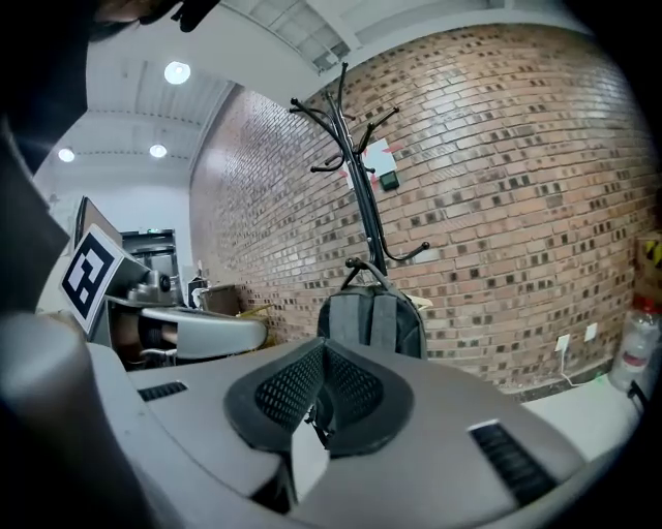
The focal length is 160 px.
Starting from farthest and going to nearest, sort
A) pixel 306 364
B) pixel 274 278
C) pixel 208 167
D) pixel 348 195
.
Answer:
pixel 208 167
pixel 274 278
pixel 348 195
pixel 306 364

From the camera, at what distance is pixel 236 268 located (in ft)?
6.28

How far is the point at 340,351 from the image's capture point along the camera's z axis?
9.1 cm

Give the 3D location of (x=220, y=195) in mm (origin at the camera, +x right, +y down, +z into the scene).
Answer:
(-1729, -1088, 2104)

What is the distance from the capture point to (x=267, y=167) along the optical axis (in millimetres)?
1307

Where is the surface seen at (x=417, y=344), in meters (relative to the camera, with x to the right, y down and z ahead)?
(0.186, 0.171, 0.281)

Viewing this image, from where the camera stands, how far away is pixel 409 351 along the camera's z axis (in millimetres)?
278

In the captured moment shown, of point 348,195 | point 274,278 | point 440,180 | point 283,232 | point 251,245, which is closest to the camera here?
point 440,180

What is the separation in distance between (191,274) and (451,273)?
532.6 centimetres

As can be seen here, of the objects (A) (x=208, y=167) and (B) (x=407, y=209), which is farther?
(A) (x=208, y=167)

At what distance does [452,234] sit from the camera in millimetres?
597

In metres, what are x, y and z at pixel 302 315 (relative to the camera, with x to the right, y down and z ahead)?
(-0.213, 0.428, 1.232)

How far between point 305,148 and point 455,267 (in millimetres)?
1236

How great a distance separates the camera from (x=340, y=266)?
968 millimetres

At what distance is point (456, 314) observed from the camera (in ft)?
2.00

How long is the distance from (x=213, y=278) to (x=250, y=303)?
5.415ft

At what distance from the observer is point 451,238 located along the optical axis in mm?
603

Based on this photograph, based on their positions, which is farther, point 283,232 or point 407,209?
point 283,232

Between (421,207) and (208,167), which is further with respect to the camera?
(208,167)

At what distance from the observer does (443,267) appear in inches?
25.09

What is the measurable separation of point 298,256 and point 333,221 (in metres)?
0.40

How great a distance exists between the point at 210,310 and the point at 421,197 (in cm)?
224.6

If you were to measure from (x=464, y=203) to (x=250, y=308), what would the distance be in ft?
7.17
